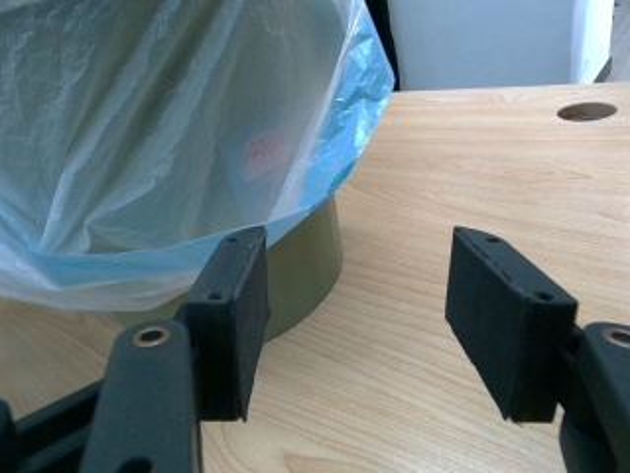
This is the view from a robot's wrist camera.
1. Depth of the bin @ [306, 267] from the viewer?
25.7 centimeters.
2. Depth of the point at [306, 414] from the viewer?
20.7 centimeters.
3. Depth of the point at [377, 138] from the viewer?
48.2 centimeters.
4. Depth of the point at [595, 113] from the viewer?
39.9 centimeters.
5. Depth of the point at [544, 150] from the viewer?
36.1 centimeters.
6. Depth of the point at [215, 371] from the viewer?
7.9 centimeters.
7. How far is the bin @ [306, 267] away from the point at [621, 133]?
30.1 centimeters.
